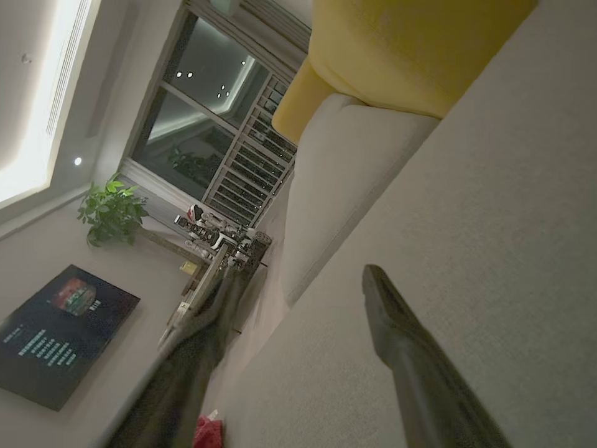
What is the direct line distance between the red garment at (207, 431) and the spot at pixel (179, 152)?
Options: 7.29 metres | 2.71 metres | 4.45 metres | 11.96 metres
4.45 metres
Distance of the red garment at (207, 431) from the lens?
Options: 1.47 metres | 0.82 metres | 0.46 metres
0.46 metres
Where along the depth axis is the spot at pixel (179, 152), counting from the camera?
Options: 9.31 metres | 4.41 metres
4.41 metres
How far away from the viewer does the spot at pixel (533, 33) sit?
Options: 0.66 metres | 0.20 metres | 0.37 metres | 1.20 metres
0.37 metres
